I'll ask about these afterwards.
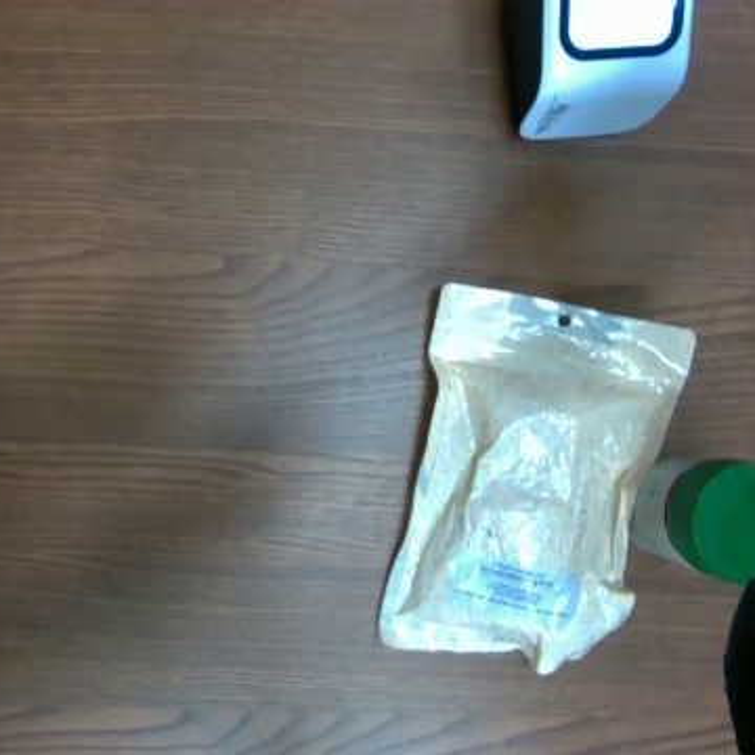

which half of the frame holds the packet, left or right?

Right.

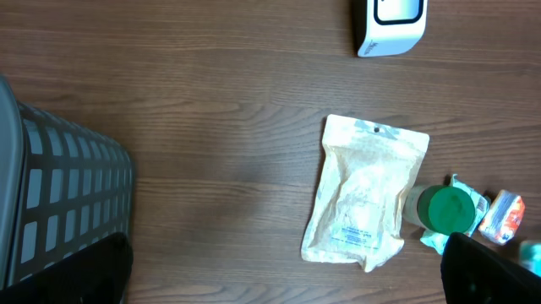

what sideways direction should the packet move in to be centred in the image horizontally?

Left.

